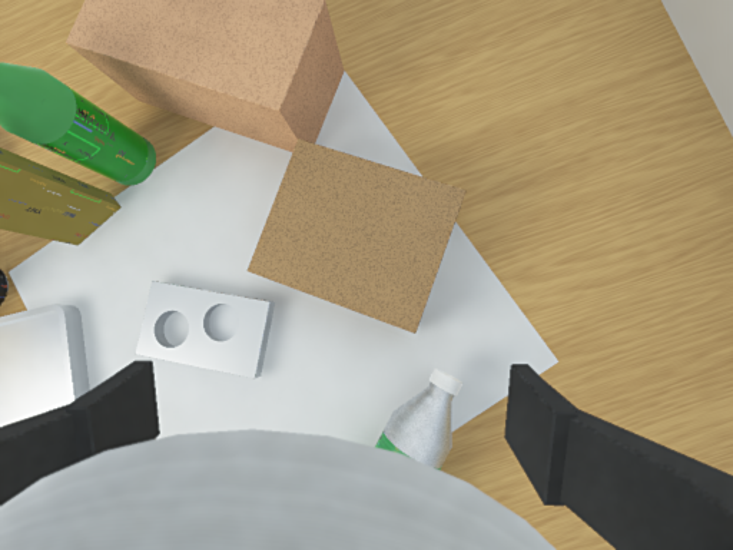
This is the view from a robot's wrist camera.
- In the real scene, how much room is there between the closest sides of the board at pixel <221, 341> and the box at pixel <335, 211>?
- 0.9 inches
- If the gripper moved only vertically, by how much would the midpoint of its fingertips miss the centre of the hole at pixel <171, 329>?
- 9.6 inches
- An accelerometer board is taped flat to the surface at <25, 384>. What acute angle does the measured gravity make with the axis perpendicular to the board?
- 0 degrees
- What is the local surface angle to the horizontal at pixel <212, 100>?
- 90 degrees
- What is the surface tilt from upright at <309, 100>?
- 0 degrees
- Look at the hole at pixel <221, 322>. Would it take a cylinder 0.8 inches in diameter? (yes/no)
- yes
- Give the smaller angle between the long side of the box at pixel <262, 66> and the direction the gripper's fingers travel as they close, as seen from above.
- 21 degrees
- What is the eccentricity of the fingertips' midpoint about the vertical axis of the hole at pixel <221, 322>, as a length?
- 7.3 inches
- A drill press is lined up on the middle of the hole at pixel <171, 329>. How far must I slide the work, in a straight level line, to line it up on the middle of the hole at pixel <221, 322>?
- 2.3 inches
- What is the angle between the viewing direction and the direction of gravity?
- 9 degrees
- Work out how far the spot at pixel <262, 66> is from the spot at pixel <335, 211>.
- 5.8 inches
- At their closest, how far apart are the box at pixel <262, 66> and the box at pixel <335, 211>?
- 0.2 inches
